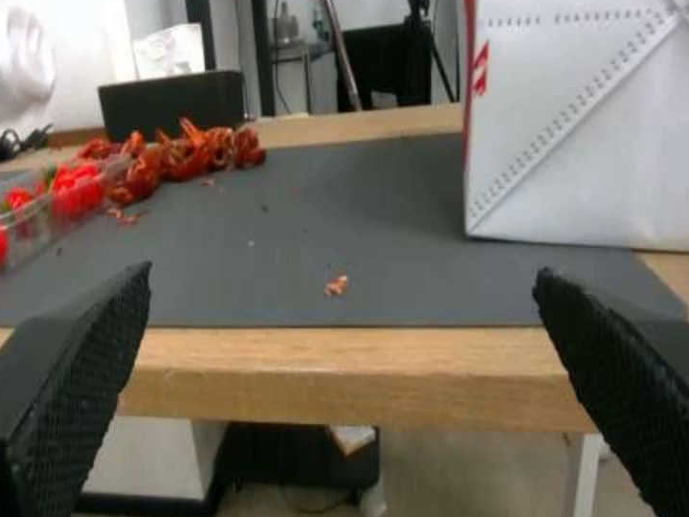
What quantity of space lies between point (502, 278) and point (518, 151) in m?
0.060

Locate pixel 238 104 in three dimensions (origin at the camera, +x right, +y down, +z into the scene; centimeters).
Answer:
(-18.5, -20.0, 79.4)

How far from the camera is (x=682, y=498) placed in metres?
0.082

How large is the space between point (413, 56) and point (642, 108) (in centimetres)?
214.2

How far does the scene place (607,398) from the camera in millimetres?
101

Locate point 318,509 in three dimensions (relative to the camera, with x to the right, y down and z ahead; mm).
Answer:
(-67, 469, 1146)

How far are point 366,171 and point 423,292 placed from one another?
0.231 m

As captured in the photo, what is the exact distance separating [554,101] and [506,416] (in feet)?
0.465

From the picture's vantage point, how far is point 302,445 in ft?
4.004

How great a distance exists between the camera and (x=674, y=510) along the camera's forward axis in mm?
84

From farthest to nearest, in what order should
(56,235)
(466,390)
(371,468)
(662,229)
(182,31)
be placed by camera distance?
(371,468), (182,31), (56,235), (662,229), (466,390)

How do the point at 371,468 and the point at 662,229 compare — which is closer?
the point at 662,229

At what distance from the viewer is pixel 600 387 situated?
10.3 centimetres

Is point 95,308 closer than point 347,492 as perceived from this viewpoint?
Yes

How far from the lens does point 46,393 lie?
70 millimetres

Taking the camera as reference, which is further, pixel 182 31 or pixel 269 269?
pixel 182 31

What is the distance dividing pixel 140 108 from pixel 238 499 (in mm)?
787

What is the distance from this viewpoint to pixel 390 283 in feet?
0.836

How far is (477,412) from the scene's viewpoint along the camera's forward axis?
189mm

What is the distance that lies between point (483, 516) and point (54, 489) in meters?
1.199

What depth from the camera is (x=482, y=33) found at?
26.0 cm

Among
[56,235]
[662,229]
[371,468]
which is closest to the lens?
[662,229]

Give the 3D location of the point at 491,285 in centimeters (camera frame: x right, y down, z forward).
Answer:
(7.5, 1.1, 24.5)
